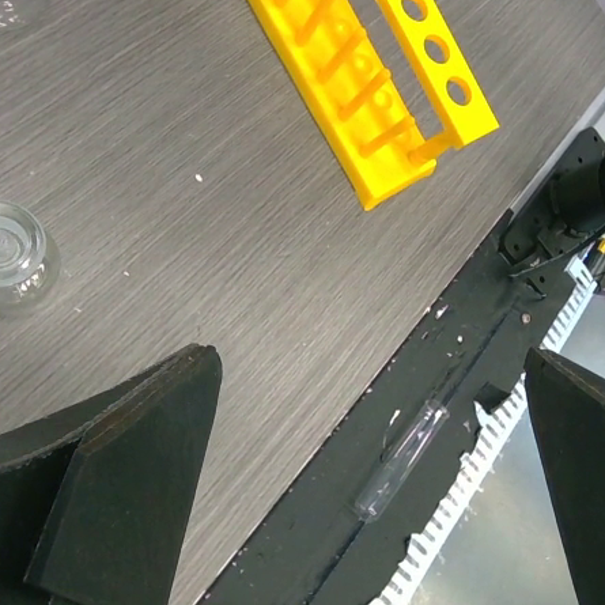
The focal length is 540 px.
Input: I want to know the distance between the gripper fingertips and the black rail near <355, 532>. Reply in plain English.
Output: Straight-line range from the fingertips to the black rail near <355, 532>: 275 mm.
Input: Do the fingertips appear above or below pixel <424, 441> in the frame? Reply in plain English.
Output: In the frame, the fingertips are above pixel <424, 441>.
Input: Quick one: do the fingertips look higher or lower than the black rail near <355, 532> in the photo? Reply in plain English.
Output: In the photo, the fingertips appear higher than the black rail near <355, 532>.
